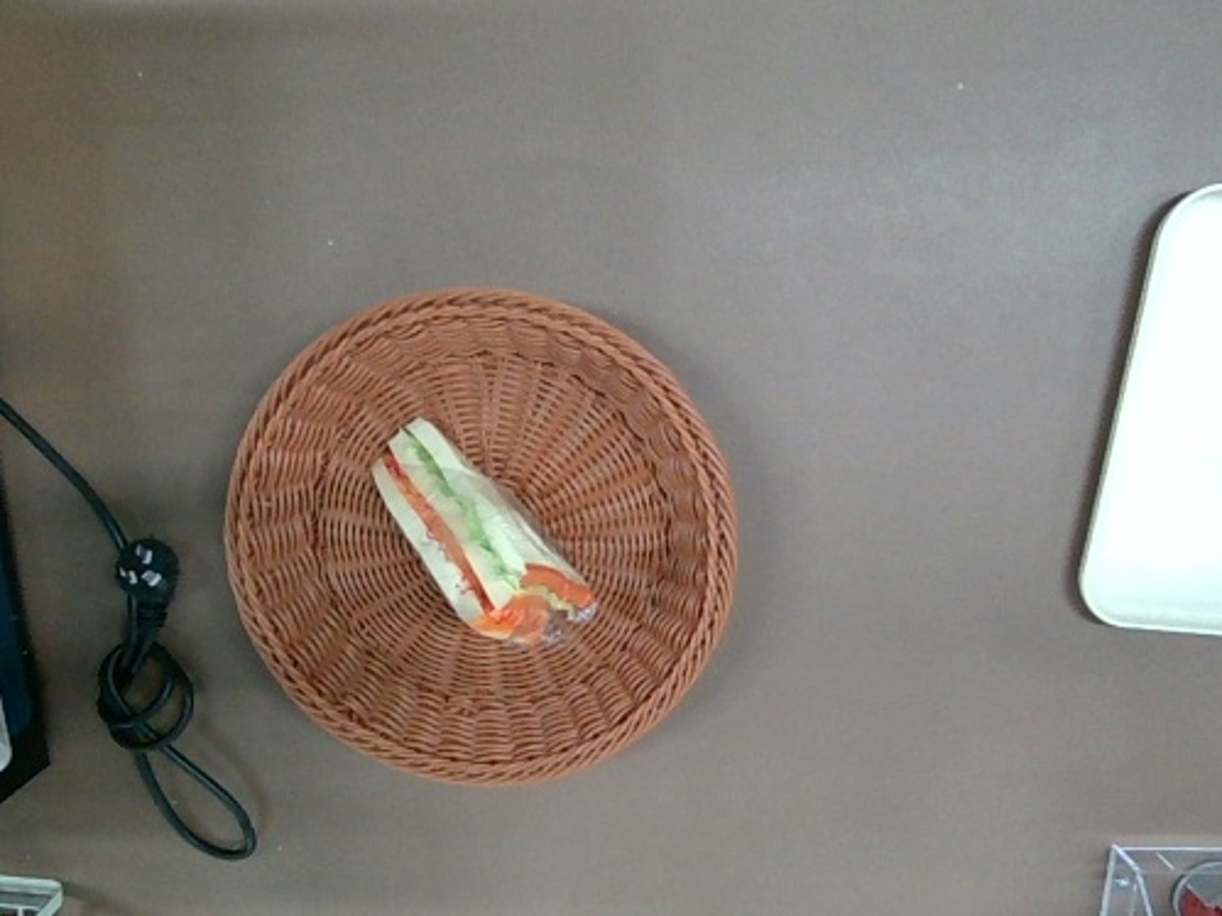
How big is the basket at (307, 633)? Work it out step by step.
Physical size ≈ 29.8 cm
Opposite edges: (224, 537), (735, 537)
Apparent size = 735 - 224 = 511 px
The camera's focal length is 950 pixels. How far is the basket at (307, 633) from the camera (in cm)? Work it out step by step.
Depth = focal length · physical size / apparent size = 950 · 29.8 / 511 = 55.4 cm
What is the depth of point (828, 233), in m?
0.559
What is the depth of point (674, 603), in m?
0.571
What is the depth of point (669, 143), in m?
0.549
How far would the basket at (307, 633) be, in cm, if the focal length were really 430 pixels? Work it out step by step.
Depth = focal length · physical size / apparent size = 430 · 29.8 / 511 = 25.1 cm
